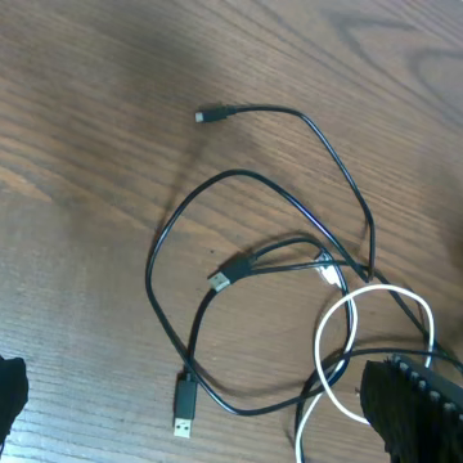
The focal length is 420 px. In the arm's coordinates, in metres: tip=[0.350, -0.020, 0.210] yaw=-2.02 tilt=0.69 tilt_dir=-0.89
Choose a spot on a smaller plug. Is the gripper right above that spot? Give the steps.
Smaller plug: pixel (205, 117)
Going straight down, the gripper lands at: (93, 323)
Error right in the picture ≈ 0.081 m
Error up in the picture ≈ 0.166 m
Picture right, in the arm's axes = (cos(yaw), sin(yaw)) = (cos(-2.02), sin(-2.02)) = (-0.434, -0.901)
Picture up, in the arm's axes = (-sin(yaw), cos(yaw)) = (0.901, -0.434)
Move = error right × picture right + error up × picture up = 0.081 × (-0.434, -0.901) + 0.166 × (0.901, -0.434) = (0.114, -0.145) m
Goal = tip + move = (0.350, -0.020) + (0.114, -0.145) = (0.464, -0.165) m
Length of the move = √(0.114² + (-0.145)²) = 0.184 m
Lined up (within 0.02 m)? 0.184 ≥ 0.02, so no
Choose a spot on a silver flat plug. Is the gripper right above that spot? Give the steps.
Silver flat plug: pixel (185, 410)
Going straight down, the gripper lands at: (93, 323)
Error right in the picture ≈ 0.070 m
Error up in the picture ≈ -0.064 m
Picture right, in the arm's axes = (cos(yaw), sin(yaw)) = (cos(-2.02), sin(-2.02)) = (-0.434, -0.901)
Picture up, in the arm's axes = (-sin(yaw), cos(yaw)) = (0.901, -0.434)
Move = error right × picture right + error up × picture up = 0.070 × (-0.434, -0.901) + (-0.064) × (0.901, -0.434) = (-0.088, -0.035) m
Goal = tip + move = (0.350, -0.020) + (-0.088, -0.035) = (0.262, -0.055) m
Length of the move = √((-0.088)² + (-0.035)²) = 0.095 m
Lined up (within 0.02 m)? 0.095 ≥ 0.02, so no
